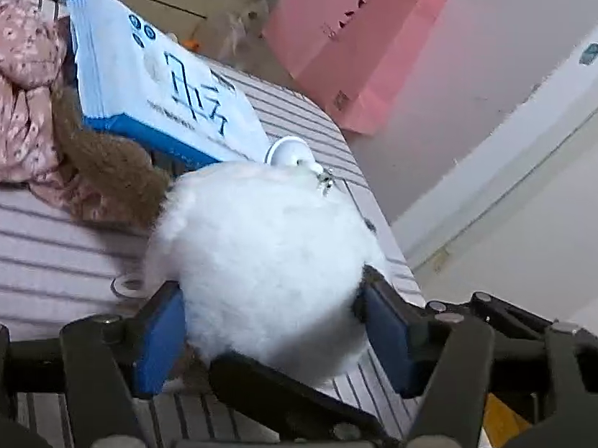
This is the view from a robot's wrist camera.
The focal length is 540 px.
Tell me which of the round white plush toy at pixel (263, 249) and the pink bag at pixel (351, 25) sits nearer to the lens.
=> The round white plush toy is nearer.
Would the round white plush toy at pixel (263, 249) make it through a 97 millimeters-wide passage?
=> Yes
